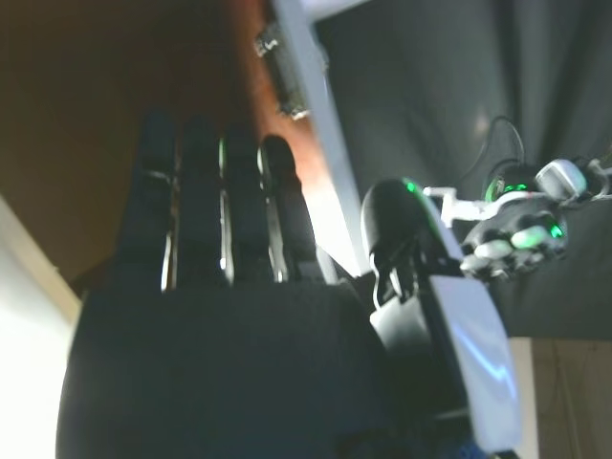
Q: Checking: how far is point (503, 39) from point (519, 21)? (in centimeters)
A: About 4.2 centimetres.
Q: How far is point (537, 98) from where the picture was taken? (in centimeters)
A: About 66.4 centimetres.
Q: please estimate depth for point (469, 54)
(in centimeters)
A: About 70.5 centimetres.
Q: Please report the distance between the lens and point (558, 106). (in centimeters)
A: About 65.3 centimetres.
Q: Distance of point (503, 39) from camera < 40 centimetres? Return a boolean.
A: False
Q: Compute the depth of point (519, 21) in camera coordinates. (in centimeters)
A: About 61.9 centimetres.
Q: How far away from the viewer does point (509, 66) sit? (in centimeters)
A: About 66.5 centimetres.
Q: Point (507, 134) is how far from the camera? (in centimeters)
A: About 71.1 centimetres.
